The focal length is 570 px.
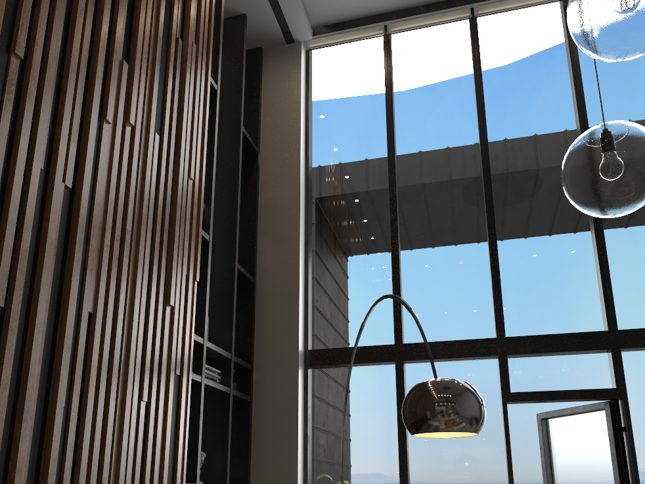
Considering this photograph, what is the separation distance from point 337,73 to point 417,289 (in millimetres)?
2559

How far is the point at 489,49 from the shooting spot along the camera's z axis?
6.01 meters

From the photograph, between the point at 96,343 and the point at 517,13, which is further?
the point at 517,13

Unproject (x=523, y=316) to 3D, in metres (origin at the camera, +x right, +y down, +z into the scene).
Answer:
(1.72, 0.64, 4.87)

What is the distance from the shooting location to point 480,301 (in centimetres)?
501

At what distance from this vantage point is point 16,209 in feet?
7.56

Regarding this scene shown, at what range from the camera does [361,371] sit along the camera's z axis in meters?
5.02

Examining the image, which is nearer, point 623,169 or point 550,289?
point 623,169

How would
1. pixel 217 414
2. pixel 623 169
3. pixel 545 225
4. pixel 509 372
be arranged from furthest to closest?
pixel 545 225 → pixel 509 372 → pixel 217 414 → pixel 623 169

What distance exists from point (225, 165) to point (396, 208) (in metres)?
1.61

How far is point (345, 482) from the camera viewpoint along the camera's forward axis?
4.66 metres

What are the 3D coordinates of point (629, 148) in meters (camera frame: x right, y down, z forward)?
(0.73, -0.22, 1.41)

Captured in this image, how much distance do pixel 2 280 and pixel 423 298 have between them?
12.1 ft

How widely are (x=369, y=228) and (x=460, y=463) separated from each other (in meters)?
2.31

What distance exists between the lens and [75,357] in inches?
99.5

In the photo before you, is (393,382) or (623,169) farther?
(393,382)

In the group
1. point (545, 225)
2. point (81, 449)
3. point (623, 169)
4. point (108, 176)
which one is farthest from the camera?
point (545, 225)

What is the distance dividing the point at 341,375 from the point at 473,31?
3.61m

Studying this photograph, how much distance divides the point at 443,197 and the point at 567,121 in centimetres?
129

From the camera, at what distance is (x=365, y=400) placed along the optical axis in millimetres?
4908

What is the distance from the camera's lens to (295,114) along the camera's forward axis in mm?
5971

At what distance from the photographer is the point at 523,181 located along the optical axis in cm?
536

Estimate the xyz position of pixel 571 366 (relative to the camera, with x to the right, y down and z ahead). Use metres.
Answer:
(2.04, 1.01, 4.61)
